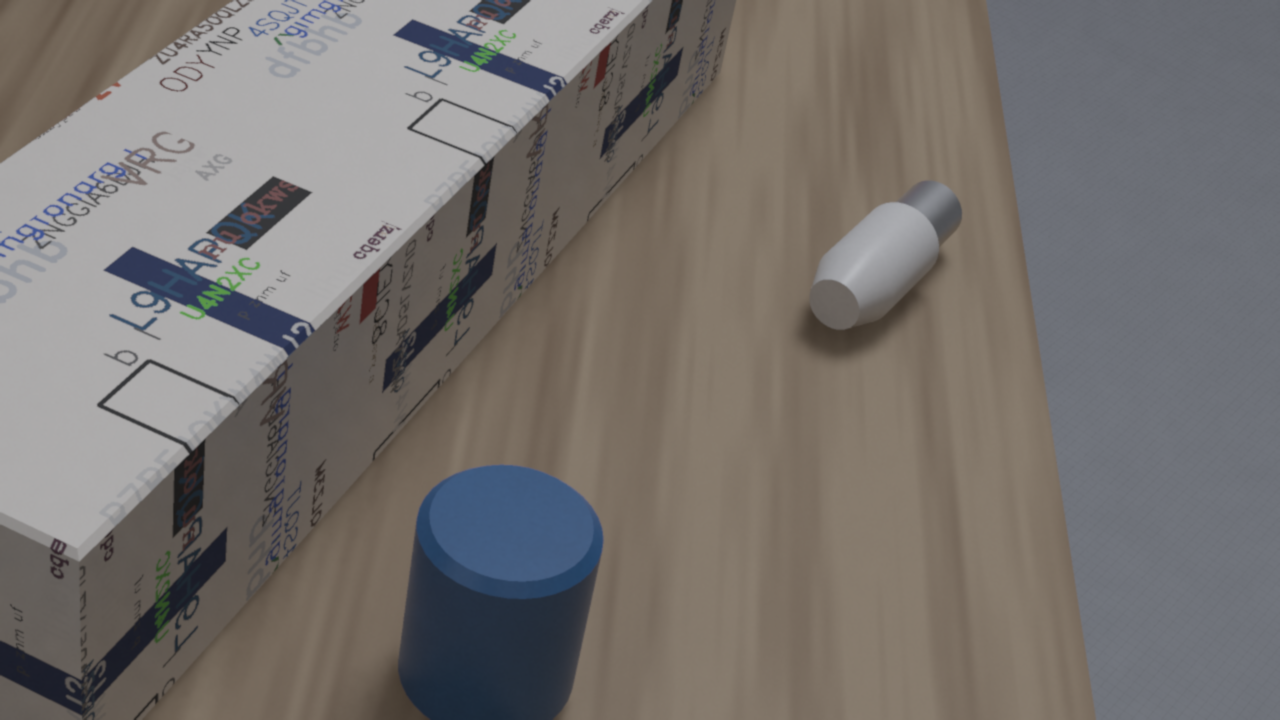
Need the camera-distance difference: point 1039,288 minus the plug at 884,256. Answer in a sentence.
I'd say 170.2 cm.

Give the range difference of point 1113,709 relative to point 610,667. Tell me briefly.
About 132.4 cm further away.

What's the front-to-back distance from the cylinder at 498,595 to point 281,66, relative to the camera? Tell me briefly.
5.5 cm more distance.

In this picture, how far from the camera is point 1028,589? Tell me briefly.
27.7 cm.

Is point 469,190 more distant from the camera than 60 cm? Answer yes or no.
No.

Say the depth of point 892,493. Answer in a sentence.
That's 28.8 cm.

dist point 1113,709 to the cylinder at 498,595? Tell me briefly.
About 143.2 cm.

